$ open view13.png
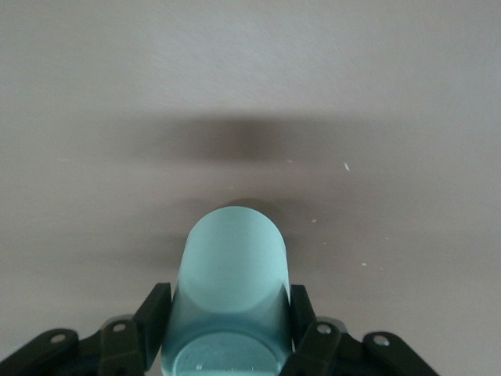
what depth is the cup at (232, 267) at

about 140 mm

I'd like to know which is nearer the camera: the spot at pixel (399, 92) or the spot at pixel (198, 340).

the spot at pixel (198, 340)

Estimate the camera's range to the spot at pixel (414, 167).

about 215 mm

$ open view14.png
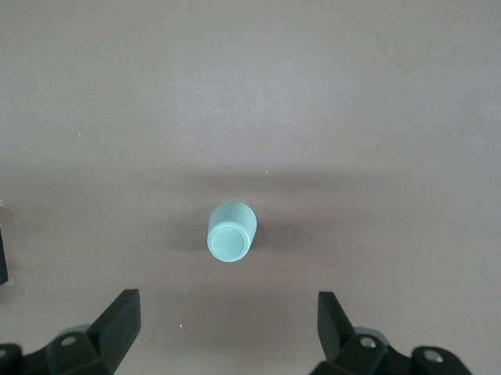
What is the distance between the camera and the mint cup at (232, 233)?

about 395 mm

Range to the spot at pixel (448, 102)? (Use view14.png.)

about 443 mm

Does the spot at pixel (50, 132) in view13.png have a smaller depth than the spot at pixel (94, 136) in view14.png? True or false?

true

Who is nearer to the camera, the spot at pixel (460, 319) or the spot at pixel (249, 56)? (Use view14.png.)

the spot at pixel (249, 56)

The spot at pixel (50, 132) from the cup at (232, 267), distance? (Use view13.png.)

about 163 mm

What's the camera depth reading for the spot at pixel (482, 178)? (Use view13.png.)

about 218 mm

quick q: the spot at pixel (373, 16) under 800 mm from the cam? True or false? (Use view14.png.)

true

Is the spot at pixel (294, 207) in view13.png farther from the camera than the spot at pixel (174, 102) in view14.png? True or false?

false

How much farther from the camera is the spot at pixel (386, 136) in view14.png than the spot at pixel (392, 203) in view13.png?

229 mm

